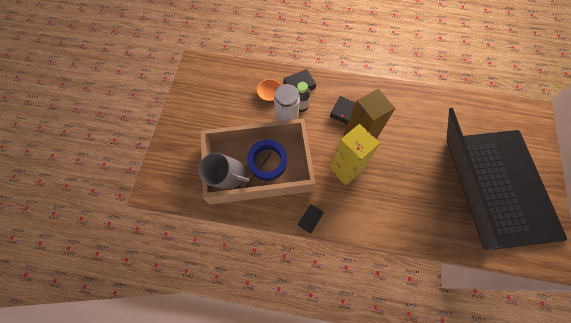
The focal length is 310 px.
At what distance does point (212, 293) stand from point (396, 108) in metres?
1.21

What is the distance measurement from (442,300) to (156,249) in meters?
1.44

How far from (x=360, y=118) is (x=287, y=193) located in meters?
0.29

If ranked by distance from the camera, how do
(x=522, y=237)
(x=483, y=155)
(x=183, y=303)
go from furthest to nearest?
(x=183, y=303) > (x=483, y=155) > (x=522, y=237)

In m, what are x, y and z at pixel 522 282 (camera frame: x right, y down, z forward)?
(0.767, 0.390, 1.003)

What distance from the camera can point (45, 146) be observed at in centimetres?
181.9

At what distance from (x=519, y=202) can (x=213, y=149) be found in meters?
0.89

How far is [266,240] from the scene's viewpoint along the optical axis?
5.293 ft

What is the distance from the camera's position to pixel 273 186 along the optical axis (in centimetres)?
82.6

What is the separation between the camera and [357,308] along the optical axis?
4.898 ft

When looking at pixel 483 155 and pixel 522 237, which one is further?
pixel 483 155

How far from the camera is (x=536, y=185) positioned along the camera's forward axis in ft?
2.92

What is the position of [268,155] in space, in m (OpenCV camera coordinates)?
(-0.050, -0.019, 0.909)

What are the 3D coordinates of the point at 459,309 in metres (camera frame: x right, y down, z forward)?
(0.834, 0.712, 1.488)

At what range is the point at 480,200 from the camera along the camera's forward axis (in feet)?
2.33

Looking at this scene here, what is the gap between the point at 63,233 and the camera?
64.30 inches

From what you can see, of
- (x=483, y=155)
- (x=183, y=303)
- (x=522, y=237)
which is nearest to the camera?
(x=522, y=237)

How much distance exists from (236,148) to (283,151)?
17.5 cm

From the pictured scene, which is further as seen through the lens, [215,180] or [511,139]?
[511,139]

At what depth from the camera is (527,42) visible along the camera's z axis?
2.08 meters

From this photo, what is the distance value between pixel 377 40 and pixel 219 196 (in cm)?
175.8

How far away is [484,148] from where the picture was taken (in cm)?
93.3

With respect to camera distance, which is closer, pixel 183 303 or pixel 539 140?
pixel 539 140
